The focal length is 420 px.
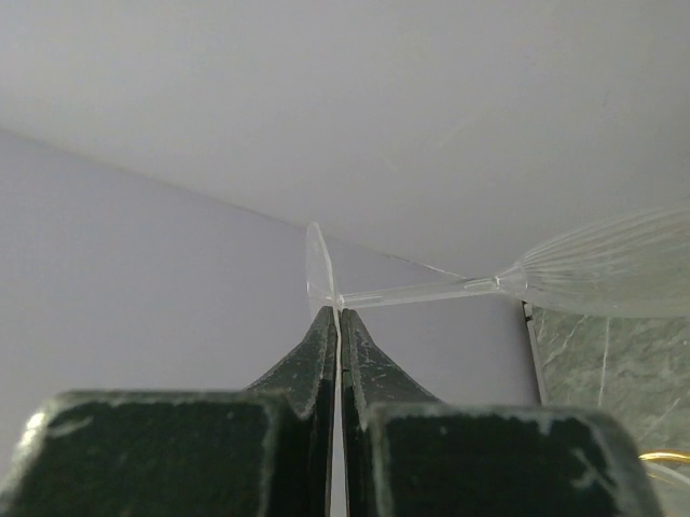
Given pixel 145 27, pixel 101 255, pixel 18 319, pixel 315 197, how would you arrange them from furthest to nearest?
pixel 315 197 → pixel 101 255 → pixel 18 319 → pixel 145 27

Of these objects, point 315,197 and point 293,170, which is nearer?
point 293,170

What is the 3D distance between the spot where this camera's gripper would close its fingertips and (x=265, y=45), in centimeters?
29.0

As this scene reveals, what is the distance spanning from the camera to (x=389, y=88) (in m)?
0.382

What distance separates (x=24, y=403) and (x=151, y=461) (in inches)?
15.97

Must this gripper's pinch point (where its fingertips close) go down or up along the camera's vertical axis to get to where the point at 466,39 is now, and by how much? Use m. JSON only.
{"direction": "up", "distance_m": 0.199}

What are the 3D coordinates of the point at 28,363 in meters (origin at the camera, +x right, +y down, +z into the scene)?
(-0.266, 0.086, 0.352)

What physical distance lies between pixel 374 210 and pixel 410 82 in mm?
184

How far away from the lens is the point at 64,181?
0.433 m

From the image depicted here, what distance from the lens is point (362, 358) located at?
96 millimetres

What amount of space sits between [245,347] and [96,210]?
21.1 centimetres

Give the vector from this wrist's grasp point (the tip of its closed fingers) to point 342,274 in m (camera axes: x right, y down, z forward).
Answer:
(-0.003, -0.002, 0.405)

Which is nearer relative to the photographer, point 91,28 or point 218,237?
point 91,28

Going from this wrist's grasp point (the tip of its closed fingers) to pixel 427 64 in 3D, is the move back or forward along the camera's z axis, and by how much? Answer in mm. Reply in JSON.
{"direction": "forward", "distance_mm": 211}

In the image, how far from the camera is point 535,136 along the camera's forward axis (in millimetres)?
423

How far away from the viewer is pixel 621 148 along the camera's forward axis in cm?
43.0

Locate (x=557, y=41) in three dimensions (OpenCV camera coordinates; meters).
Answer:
(0.173, -0.178, 0.338)

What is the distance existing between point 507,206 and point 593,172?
9.8 centimetres

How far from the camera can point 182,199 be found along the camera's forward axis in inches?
19.28

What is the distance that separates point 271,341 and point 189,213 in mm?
175

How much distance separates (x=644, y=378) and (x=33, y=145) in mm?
716

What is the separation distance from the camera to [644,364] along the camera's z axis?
48.3 centimetres

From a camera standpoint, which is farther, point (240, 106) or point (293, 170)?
point (293, 170)

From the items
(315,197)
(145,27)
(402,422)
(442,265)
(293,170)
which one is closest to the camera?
(402,422)

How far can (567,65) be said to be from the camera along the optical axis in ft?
1.168

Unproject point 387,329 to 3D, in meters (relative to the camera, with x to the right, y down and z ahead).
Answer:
(0.057, 0.088, 0.549)

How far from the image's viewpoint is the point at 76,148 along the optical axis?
0.446 meters
